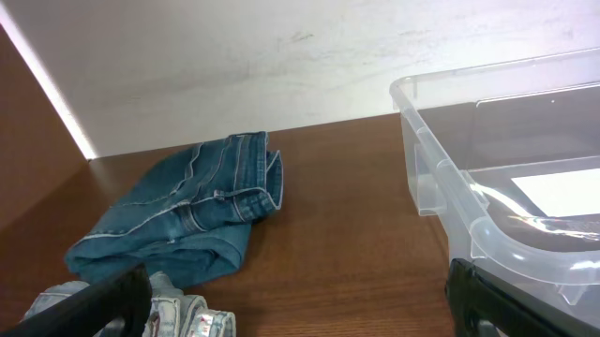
- gripper tip distance to the container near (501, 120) (cm): 36.0
